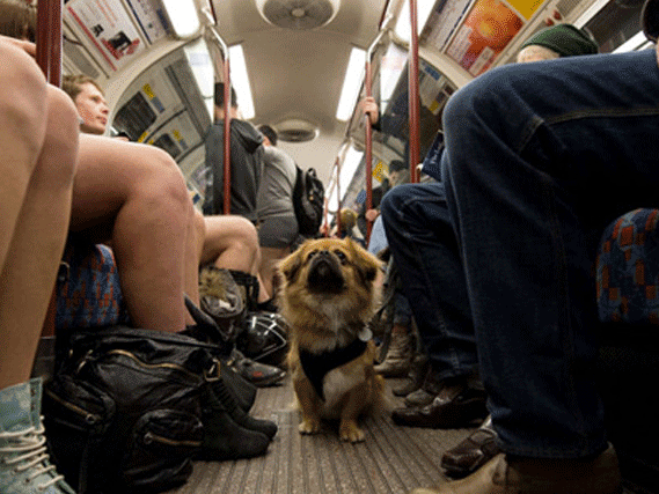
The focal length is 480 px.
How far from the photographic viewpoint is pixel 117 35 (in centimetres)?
396

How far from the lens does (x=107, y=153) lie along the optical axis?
1211 millimetres

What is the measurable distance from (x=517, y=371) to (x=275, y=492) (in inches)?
25.4

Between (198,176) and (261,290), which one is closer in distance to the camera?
(261,290)

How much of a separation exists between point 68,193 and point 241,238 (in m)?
2.03

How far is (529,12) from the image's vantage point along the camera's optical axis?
10.8ft

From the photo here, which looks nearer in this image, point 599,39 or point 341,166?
point 599,39

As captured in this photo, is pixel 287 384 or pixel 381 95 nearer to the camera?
pixel 287 384

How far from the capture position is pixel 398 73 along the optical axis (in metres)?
5.27

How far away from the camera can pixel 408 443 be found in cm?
138

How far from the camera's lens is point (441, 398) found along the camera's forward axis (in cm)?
153

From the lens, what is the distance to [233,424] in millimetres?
1283

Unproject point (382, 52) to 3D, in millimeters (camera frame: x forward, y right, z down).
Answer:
(5146, 582, -2103)

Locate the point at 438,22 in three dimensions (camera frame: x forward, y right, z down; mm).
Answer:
(4144, 959, -1970)

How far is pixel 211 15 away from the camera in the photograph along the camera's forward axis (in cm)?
393

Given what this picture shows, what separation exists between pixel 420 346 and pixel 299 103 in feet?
19.3

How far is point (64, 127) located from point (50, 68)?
1.38ft

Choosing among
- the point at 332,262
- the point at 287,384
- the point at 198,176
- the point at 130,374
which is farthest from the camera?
the point at 198,176

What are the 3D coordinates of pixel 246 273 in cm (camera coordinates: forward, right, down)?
(283, -48, 16)

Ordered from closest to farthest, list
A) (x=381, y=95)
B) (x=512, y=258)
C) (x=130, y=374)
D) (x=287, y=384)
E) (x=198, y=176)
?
(x=512, y=258) → (x=130, y=374) → (x=287, y=384) → (x=381, y=95) → (x=198, y=176)

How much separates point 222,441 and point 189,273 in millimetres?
518

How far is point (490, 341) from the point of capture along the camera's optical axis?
0.71 m

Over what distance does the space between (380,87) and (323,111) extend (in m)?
1.79
